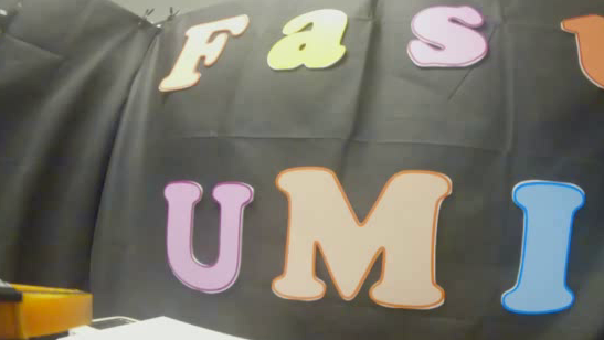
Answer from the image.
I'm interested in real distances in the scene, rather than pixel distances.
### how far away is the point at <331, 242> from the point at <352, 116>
roughly 31.0cm

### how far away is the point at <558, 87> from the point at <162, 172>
roughly 101.5cm

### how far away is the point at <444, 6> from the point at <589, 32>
roughly 37.2cm

